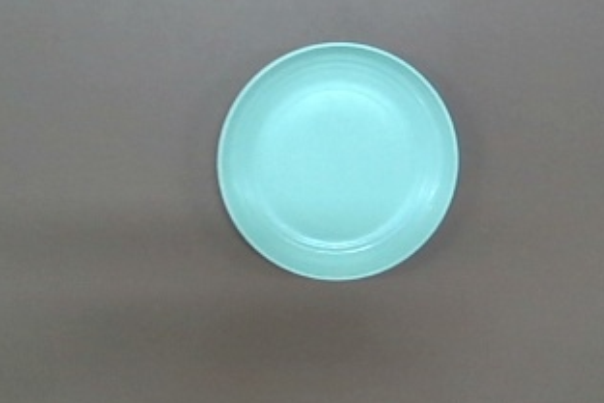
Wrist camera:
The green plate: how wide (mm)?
around 197 mm

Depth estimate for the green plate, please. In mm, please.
around 630 mm

